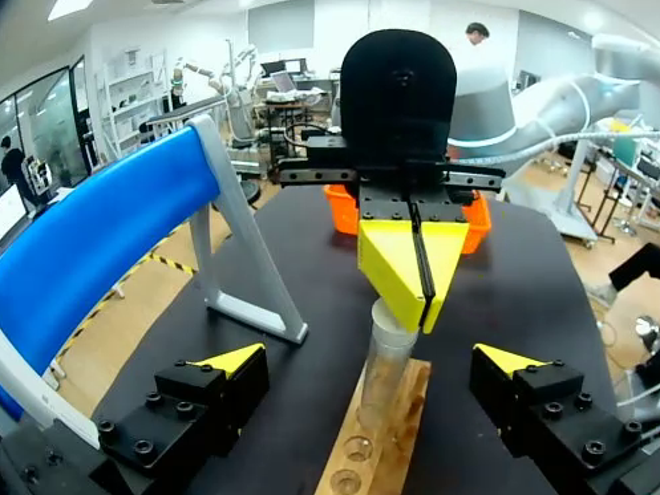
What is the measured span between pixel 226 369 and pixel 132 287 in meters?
1.931

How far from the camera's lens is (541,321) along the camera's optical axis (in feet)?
1.080

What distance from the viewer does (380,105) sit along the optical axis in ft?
0.463

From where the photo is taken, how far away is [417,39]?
115 mm

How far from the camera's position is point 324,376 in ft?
1.012

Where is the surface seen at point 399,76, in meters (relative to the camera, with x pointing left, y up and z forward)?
(-0.035, 0.093, 0.129)

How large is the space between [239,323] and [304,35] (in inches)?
229.80

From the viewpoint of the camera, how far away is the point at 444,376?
0.960ft

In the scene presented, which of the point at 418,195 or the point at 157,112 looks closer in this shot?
the point at 418,195

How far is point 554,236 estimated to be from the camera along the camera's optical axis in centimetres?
49.3

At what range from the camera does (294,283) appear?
0.433m

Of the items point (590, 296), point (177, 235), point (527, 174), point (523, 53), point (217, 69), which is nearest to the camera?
point (590, 296)

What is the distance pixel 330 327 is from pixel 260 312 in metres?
0.096

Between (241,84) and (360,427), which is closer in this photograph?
(360,427)

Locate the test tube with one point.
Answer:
[383,378]

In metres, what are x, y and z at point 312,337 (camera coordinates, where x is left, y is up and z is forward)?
(0.024, -0.117, 0.354)

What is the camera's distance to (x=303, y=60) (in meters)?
4.494

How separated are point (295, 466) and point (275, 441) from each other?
3.6 cm
